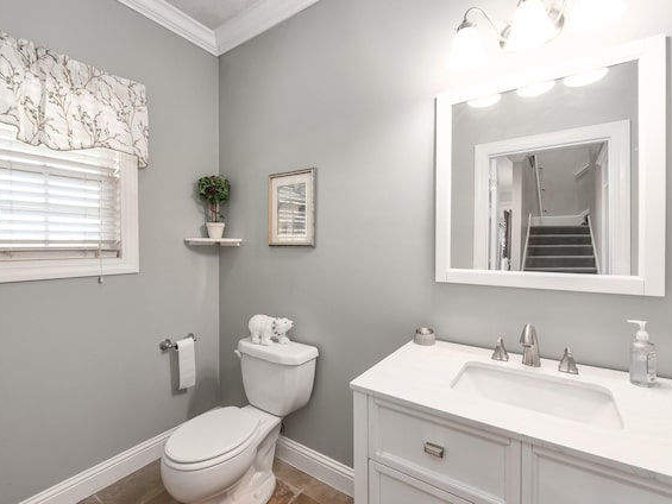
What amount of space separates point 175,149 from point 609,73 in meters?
2.05

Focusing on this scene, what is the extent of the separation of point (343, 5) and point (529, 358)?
178 centimetres

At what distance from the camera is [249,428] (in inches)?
59.2

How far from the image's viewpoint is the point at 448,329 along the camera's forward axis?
138cm

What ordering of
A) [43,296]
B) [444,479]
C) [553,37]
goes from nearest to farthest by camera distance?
1. [444,479]
2. [553,37]
3. [43,296]

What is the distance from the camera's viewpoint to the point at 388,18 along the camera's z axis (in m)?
1.51

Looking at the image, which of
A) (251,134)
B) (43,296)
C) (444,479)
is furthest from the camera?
(251,134)

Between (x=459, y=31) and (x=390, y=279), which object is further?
(x=390, y=279)

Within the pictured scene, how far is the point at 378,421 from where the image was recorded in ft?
3.24

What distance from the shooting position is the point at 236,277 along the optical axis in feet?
7.01

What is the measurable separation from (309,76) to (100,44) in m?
1.04

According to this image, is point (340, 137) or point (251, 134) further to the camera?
point (251, 134)

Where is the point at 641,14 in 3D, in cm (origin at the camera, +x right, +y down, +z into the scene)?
(96, -74, 104)

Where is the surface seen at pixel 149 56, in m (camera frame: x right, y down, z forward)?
(-1.04, -1.09, 1.84)

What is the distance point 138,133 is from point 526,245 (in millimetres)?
1923

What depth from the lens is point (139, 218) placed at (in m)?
1.81

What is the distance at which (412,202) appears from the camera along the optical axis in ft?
4.78

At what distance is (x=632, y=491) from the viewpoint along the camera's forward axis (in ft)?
2.18

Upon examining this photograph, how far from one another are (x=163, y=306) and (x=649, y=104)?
7.58 ft

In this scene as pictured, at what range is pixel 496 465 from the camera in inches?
31.8

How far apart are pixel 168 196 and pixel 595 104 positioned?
6.69 ft

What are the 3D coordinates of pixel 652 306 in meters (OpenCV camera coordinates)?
(0.98, 0.17, 1.03)

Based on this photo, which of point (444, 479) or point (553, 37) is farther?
point (553, 37)
